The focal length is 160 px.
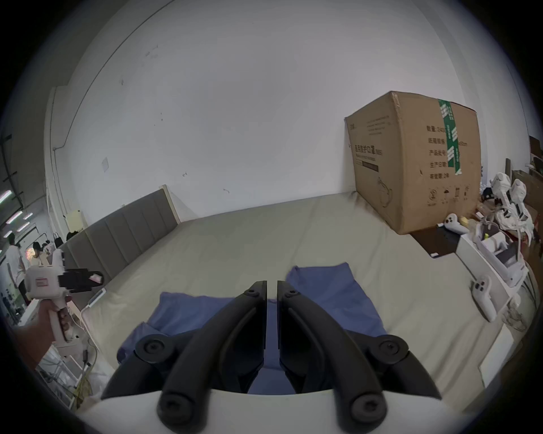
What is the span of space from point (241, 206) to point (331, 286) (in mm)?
951

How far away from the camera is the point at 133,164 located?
119.8cm

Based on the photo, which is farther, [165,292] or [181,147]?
[181,147]

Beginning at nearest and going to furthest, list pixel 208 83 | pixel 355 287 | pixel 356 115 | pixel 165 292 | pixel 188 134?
pixel 355 287, pixel 165 292, pixel 356 115, pixel 208 83, pixel 188 134

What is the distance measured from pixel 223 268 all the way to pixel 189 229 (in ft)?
2.224

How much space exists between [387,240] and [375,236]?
0.049 m

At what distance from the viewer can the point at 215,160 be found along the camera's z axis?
1.086 m

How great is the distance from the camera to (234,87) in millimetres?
840

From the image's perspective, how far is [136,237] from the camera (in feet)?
2.863

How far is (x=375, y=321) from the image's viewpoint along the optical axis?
236 mm

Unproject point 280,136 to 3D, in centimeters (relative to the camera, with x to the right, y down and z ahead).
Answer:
(5.6, -52.0, 95.3)

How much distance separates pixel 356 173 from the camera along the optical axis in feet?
3.028

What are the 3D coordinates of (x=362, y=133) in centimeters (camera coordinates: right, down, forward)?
(45.4, -41.8, 64.6)

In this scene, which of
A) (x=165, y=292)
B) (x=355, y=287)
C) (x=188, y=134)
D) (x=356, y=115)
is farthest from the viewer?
(x=188, y=134)

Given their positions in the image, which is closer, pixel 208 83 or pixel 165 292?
pixel 165 292

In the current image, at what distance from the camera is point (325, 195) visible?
1.033 meters

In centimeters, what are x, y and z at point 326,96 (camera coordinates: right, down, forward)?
(34.9, -76.4, 78.9)

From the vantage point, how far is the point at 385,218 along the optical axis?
57.7cm

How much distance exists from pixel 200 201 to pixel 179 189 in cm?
24.0

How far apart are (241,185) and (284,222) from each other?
1.663ft

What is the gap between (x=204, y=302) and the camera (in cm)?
40.6

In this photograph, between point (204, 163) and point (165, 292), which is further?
point (204, 163)

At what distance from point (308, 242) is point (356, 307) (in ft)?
1.057
